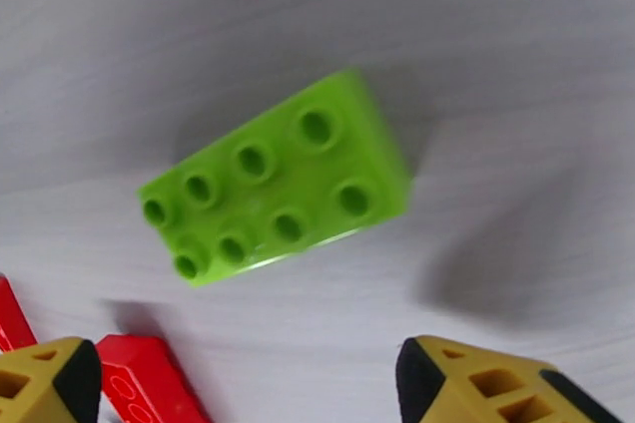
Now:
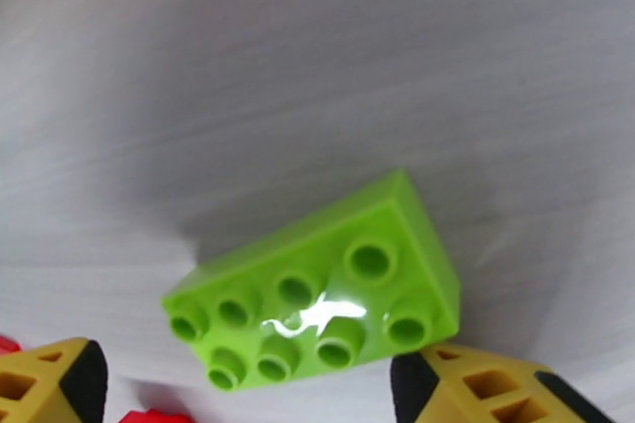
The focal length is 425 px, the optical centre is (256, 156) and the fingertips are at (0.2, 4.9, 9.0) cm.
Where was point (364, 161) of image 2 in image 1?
[320, 61]
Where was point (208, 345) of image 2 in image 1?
[176, 234]
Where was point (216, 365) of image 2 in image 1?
[182, 251]
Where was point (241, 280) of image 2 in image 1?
[206, 159]
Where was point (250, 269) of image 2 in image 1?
[213, 147]
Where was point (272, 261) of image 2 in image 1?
[232, 137]
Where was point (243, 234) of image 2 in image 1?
[214, 133]
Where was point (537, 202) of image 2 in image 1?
[475, 102]
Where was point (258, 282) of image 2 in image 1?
[220, 160]
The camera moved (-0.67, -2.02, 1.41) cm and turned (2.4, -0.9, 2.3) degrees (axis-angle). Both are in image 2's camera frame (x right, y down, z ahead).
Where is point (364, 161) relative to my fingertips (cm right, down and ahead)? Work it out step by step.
In image 1: (320, 61)
Lens distortion: small
Corrected for the turn = (320, 61) rotated by (-2.4, 0.9, -2.3) degrees = (323, 77)
Shift in y = 77 - 161 = -84 px
Pixels from centre = 77 - 156 = -79 px
Depth = (focal length · move down - pixels from centre · move ahead) / shift = (425 · (-2.02) - (-79) · 1.41) / (-84) = (-858.5 - (-111.39)) / (-84) = -747.11 / (-84) = 8.9 cm
Right of the camera = (x - centre x) · depth / focal length = (364 - 256) · 8.9 / 425 = 2.3 cm
Down from the camera = (y - centre y) · depth / focal length = (161 - 156) · 8.9 / 425 = 0.1 cm
From the fingertips = (right, down, depth) - fingertips = (2.3, 0.1, 8.9) - (0.2, 4.9, 9.0) = (2.1, -4.8, -0.1) cm
If I closed now, would that point be between the fingertips? no
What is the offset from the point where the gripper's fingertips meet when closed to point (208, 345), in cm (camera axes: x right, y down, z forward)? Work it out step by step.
In image 1: (176, 234)
Lens distortion: too large to triangulate
Depth by eye ≈ 9.1 cm
Right of the camera ≈ -1.1 cm
Down from the camera ≈ 4.4 cm
From the fingertips = (right, down, depth) - fingertips = (-1.1, 4.4, 9.1) - (0.2, 4.9, 9.0) = (-1.3, -0.5, 0.1) cm
If I closed now, would that point be between the fingertips? yes
